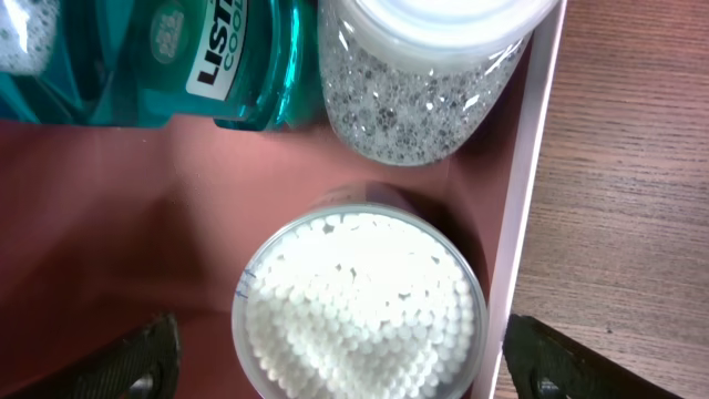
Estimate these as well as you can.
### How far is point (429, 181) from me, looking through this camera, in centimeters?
18.6

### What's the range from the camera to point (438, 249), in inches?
4.3

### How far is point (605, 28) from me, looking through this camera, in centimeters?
17.0

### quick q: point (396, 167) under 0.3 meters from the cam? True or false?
true

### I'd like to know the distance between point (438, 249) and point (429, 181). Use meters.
0.081

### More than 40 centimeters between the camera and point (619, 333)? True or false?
false

